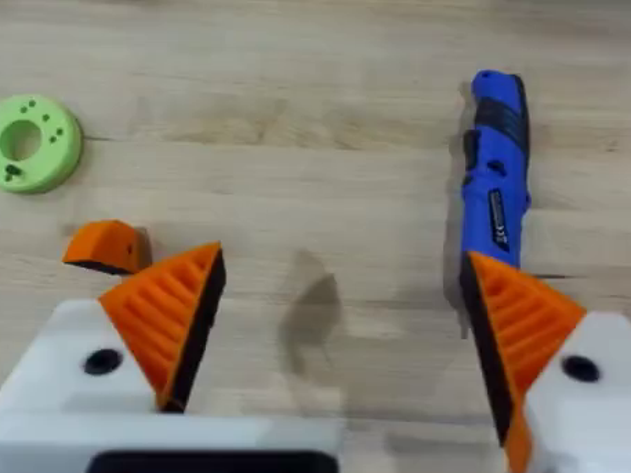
- Which is nearer in depth, point (206, 8) or the blue screwdriver at (497, 167)? Reply in plain English.
- Between point (206, 8) and the blue screwdriver at (497, 167), the one more in the foreground is the blue screwdriver at (497, 167).
- Quick one: depth of point (628, 279)? Reply in plain English.
- Point (628, 279) has a depth from the camera of 41.8 cm.
- From the blue screwdriver at (497, 167), how far is point (529, 200)? Reply in plain English.
- The distance separating the blue screwdriver at (497, 167) and point (529, 200) is roughly 4.3 cm.
- Please estimate how far point (206, 8) lies from point (628, 279). Reply in plain English.
- The 3D distance between point (206, 8) and point (628, 279) comes to 45.0 cm.
- If I'm looking through this camera, how far away is point (420, 284)? Reply in plain English.
- In camera coordinates, point (420, 284) has a depth of 42.4 cm.
- Range to point (374, 40)? Reply in plain English.
- The z-distance from the camera to point (374, 40) is 46.7 cm.
- Could you tell me how far apart point (374, 40) and point (68, 276) really are? Reply in plain English.
- A straight line from point (374, 40) to point (68, 276) would be 34.6 cm long.
